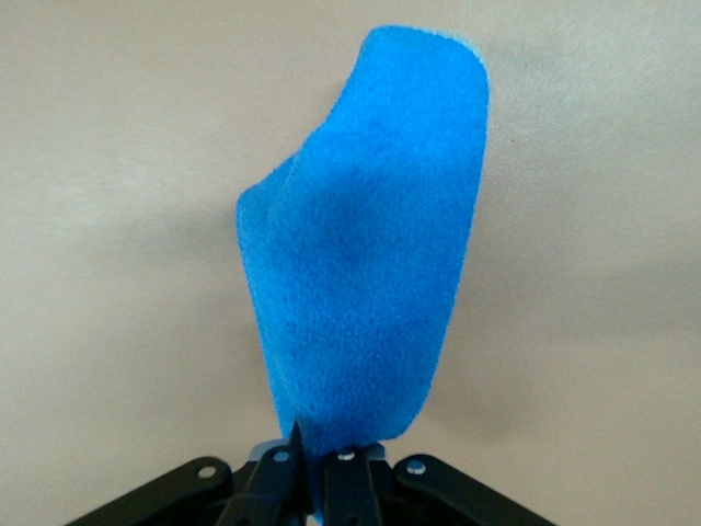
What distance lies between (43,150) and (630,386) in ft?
1.22

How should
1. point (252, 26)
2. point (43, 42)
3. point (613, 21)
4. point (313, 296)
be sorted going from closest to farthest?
point (313, 296) → point (613, 21) → point (252, 26) → point (43, 42)

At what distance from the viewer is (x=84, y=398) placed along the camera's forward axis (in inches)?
11.91

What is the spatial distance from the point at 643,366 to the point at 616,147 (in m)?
0.12

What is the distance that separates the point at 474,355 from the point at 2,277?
31.6 cm

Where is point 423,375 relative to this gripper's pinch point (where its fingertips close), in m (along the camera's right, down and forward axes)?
(0.033, -0.025, -0.031)

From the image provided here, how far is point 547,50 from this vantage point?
19.9 cm

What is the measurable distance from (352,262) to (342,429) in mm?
52

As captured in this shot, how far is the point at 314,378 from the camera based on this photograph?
12.1cm

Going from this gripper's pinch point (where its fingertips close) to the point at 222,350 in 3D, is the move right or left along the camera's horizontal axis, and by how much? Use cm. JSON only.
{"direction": "left", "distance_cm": 7.3}

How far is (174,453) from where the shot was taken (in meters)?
0.30

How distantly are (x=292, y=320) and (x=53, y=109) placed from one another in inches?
9.12

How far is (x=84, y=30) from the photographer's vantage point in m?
0.23

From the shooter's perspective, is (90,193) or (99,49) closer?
(99,49)

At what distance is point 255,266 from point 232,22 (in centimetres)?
15.9

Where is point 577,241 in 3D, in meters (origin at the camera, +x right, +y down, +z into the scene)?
(0.116, -0.012, 0.218)

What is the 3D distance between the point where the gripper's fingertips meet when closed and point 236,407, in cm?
14.0

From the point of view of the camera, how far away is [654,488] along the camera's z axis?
247 millimetres

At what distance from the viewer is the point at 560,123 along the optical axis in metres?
0.20

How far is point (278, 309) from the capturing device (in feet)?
0.40

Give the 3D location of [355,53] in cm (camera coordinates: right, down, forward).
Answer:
(0.1, -10.7, 21.3)

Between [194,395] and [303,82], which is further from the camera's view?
[194,395]

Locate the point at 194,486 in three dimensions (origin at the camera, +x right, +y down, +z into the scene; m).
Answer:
(-0.039, 0.054, 0.102)

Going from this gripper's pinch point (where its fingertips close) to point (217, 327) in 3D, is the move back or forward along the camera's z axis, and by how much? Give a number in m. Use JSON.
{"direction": "forward", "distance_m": 0.104}

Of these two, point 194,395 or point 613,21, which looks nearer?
point 613,21

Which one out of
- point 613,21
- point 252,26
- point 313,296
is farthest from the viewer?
point 252,26

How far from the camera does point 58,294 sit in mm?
282
